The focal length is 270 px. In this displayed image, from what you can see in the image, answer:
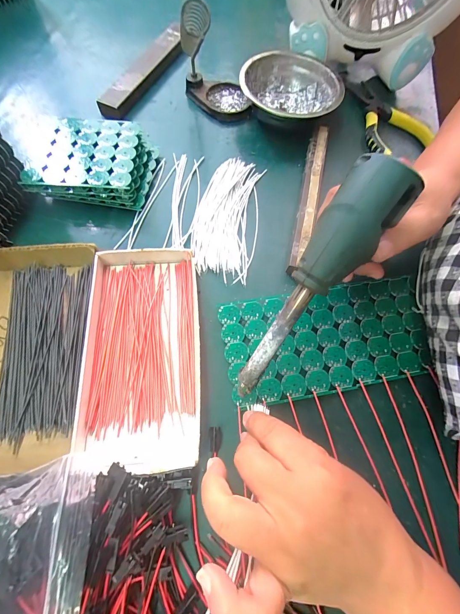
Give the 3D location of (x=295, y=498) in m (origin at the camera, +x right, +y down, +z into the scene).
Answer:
(0.035, 0.102, 0.143)

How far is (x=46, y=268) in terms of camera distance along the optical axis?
0.880 feet

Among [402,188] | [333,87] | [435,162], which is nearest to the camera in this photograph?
[402,188]

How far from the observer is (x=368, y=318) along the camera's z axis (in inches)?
10.45

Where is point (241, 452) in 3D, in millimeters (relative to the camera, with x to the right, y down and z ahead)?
(7, 93, 173)

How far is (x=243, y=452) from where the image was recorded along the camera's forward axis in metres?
0.17

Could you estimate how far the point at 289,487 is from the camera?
148 millimetres

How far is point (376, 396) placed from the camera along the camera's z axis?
0.798 ft

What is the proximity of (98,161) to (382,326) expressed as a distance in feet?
1.09

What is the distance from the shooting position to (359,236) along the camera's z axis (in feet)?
0.55

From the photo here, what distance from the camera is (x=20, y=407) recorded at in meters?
0.22

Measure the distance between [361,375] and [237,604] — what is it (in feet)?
0.60

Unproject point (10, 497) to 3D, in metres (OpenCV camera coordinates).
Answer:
(-0.121, 0.105, 0.149)

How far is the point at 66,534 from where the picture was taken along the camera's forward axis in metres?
0.15

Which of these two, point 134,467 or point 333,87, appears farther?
point 333,87

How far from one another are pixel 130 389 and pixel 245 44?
52.1cm

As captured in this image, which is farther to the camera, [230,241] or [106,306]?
[230,241]

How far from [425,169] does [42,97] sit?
0.46m

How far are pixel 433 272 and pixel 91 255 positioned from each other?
298mm

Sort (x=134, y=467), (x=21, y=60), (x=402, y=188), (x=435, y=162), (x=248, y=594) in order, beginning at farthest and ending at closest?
1. (x=21, y=60)
2. (x=435, y=162)
3. (x=134, y=467)
4. (x=402, y=188)
5. (x=248, y=594)

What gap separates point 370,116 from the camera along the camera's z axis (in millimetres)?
361

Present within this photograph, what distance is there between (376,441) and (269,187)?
1.005ft

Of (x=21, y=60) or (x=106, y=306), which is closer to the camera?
(x=106, y=306)
